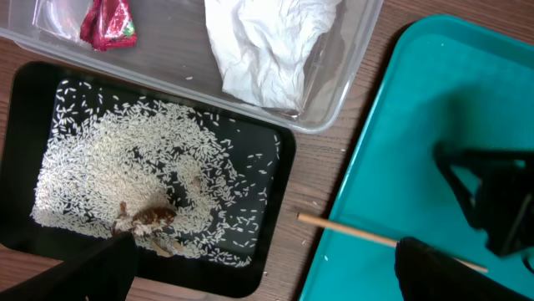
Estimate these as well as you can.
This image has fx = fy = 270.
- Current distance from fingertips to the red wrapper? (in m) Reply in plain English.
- I estimate 0.272 metres.
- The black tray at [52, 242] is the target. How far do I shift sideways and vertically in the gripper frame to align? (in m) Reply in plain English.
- You'd move 0.243 metres to the left and 0.155 metres down.
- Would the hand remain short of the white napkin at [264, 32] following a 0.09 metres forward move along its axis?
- Yes.
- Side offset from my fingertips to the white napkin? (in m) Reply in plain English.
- About 0.003 metres to the left, I think.
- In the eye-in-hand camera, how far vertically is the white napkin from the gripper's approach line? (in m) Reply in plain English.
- 0.061 metres up relative to the gripper axis.
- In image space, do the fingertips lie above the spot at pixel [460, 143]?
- No.
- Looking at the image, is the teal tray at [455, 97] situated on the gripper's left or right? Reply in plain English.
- Right, I think.
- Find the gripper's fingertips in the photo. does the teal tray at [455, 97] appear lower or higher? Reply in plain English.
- In the photo, the teal tray at [455, 97] appears higher than the gripper's fingertips.
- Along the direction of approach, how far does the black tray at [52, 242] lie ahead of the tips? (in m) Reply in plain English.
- 0.156 metres or so.
